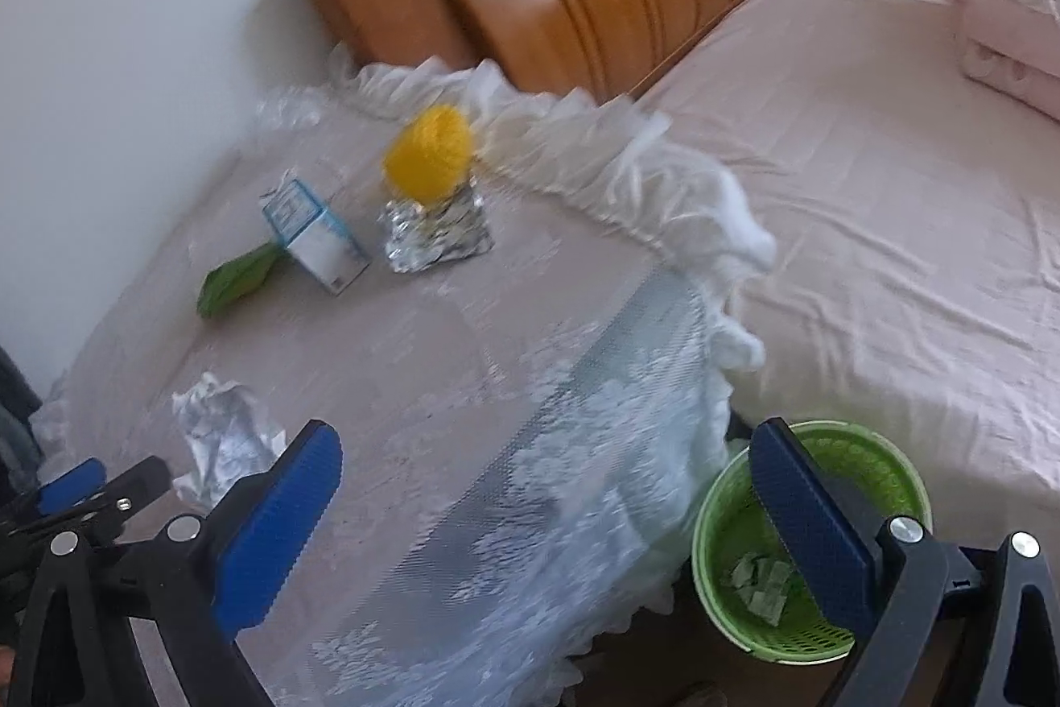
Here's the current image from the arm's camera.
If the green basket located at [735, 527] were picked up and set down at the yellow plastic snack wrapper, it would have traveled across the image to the left.
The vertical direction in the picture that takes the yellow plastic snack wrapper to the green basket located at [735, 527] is down.
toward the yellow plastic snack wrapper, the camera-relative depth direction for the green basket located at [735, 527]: closer
